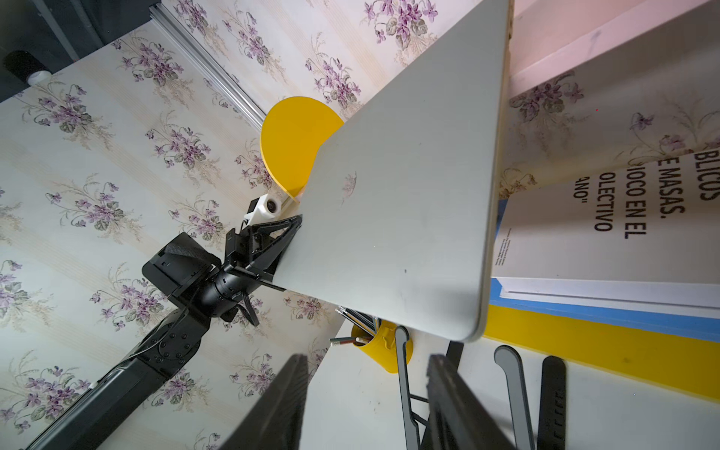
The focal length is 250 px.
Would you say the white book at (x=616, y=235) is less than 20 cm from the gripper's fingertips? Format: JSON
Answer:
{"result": false}
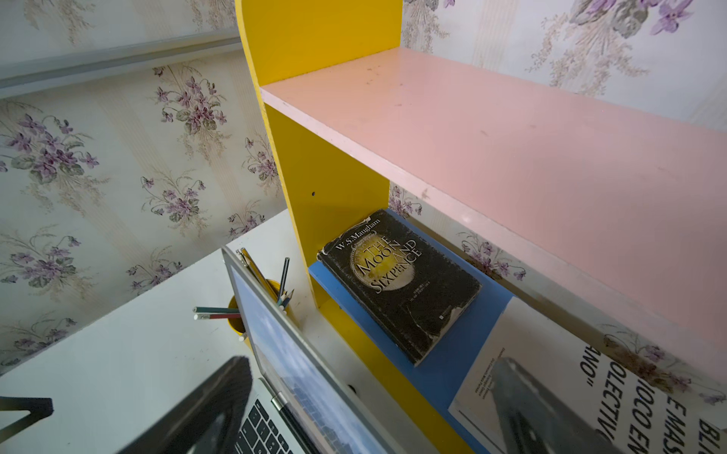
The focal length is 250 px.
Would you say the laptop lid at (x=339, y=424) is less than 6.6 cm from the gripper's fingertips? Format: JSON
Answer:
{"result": false}
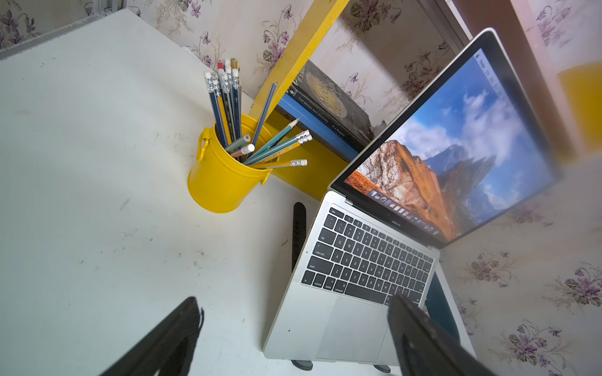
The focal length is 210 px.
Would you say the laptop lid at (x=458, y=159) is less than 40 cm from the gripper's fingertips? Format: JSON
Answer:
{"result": true}
